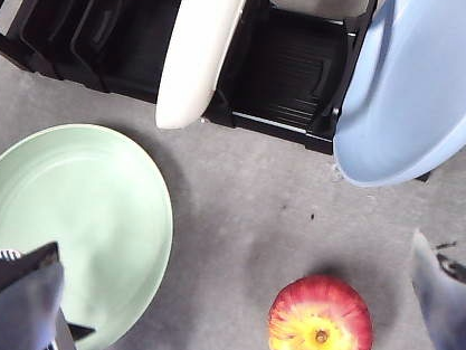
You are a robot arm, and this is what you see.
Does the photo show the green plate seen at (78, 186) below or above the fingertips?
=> Above.
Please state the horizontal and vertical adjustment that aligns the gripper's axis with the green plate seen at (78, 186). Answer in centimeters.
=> Left by 14.5 cm; down by 11.3 cm.
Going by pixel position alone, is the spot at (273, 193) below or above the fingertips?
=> Above.
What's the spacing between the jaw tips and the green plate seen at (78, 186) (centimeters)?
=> 34.8 cm.
